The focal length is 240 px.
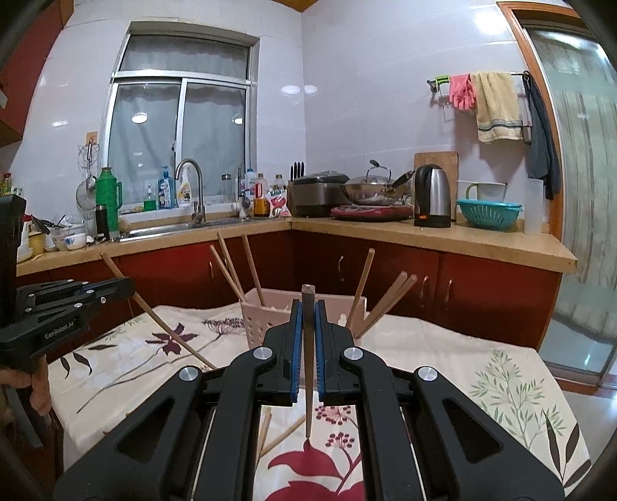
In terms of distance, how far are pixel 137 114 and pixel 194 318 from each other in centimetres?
155.7

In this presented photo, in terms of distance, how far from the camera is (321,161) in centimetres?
172.5

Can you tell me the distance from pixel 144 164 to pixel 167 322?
1298 mm

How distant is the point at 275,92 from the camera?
158.5cm

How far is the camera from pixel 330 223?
0.973 m

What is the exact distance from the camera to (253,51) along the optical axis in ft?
4.765

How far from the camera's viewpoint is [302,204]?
4.120ft

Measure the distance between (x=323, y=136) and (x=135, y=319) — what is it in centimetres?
166.5

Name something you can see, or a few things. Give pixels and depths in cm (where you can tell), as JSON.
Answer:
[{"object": "tabletop", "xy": [501, 370]}, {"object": "pink utensil holder", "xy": [265, 325]}, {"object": "floral tablecloth", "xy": [481, 385], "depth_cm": 27.6}]

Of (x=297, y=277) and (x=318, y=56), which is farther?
(x=318, y=56)

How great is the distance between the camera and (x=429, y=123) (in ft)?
3.408

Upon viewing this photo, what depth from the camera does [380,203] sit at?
1017 millimetres

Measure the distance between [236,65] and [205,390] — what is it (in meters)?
2.243

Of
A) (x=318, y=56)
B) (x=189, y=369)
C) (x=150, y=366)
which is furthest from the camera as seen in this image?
(x=318, y=56)

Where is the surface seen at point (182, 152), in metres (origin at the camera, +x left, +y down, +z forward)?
(0.883, -0.669, 1.401)

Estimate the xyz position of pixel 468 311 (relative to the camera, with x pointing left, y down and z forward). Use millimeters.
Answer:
(-461, 182, 560)

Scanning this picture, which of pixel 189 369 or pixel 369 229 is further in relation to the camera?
pixel 369 229

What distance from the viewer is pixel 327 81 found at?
151.4 centimetres
